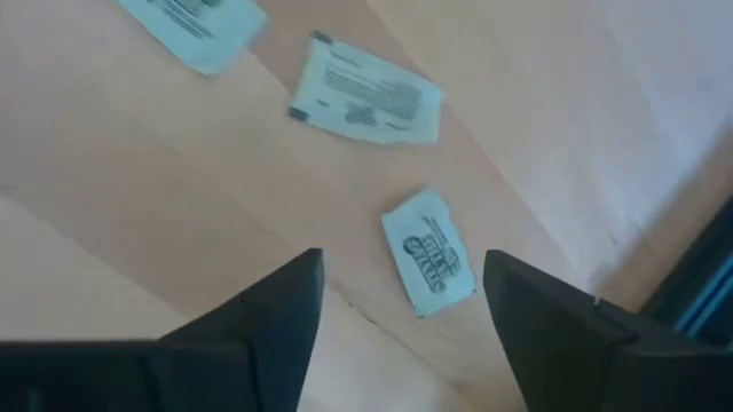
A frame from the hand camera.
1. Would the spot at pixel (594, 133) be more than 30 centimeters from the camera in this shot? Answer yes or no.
no
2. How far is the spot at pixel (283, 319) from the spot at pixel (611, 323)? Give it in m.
approx. 0.06 meters
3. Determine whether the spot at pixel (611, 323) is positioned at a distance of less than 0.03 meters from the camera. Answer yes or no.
no
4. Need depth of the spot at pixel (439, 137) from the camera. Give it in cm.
approx. 16 centimeters
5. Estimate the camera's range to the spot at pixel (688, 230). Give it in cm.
approx. 21 centimeters
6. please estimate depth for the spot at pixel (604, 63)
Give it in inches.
approx. 7 inches
